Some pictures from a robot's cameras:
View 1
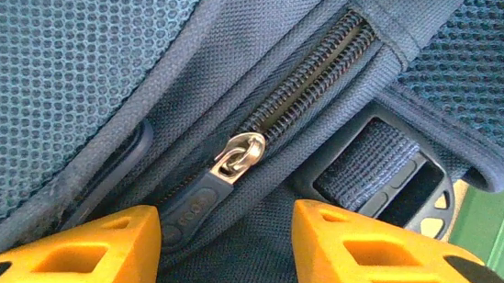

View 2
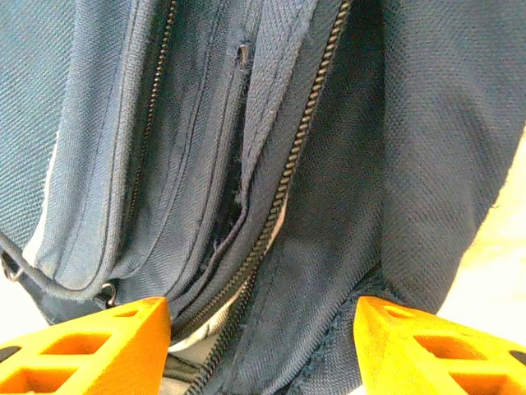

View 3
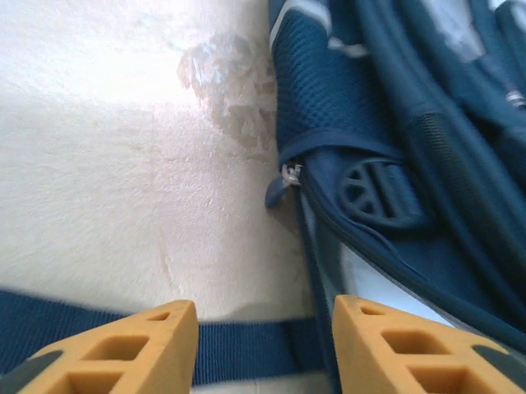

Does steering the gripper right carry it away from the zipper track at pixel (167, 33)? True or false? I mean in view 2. True
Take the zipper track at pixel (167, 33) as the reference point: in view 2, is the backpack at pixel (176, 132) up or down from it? Down
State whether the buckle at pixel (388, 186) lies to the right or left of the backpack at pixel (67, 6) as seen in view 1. Right
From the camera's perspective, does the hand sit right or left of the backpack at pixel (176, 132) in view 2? Right
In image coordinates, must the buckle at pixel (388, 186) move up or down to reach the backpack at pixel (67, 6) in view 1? Up
